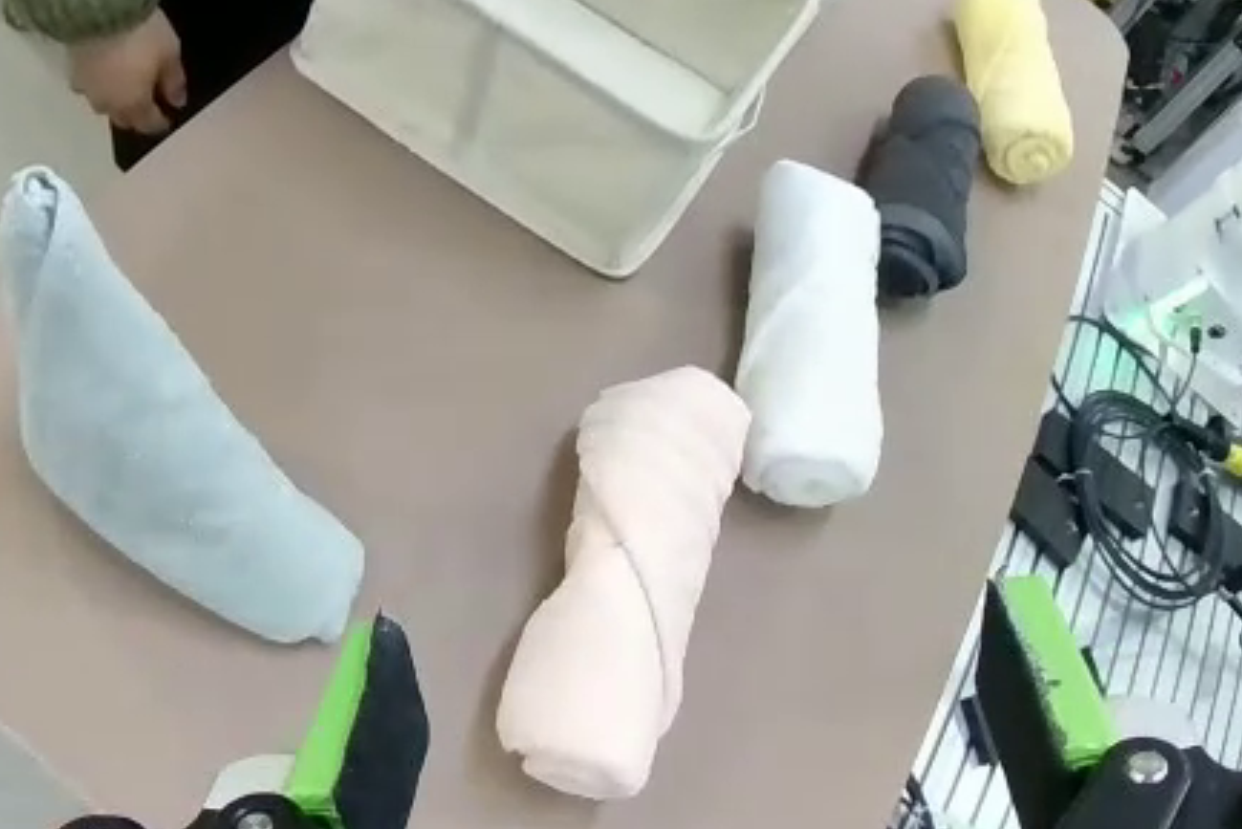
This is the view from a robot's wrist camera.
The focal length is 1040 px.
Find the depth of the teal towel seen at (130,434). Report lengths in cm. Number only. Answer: 40.2
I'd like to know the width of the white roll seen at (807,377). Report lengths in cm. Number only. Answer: 8.0
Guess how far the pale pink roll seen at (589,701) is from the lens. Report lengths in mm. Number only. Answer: 458
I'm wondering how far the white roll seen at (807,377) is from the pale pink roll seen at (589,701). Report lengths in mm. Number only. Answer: 233
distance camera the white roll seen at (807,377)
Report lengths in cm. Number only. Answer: 59.2
